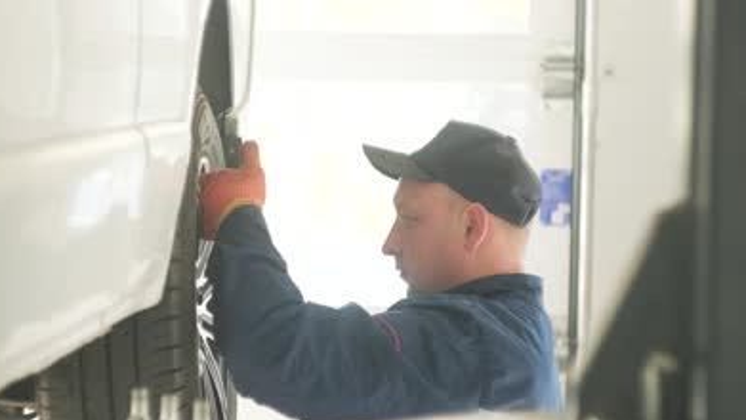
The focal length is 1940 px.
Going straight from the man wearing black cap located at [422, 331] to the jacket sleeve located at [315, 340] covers twenty centimetres.
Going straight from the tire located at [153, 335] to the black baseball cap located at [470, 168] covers seventy-six centimetres.
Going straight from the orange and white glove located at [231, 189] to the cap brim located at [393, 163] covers fifty centimetres.
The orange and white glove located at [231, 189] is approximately ten centimetres in width.
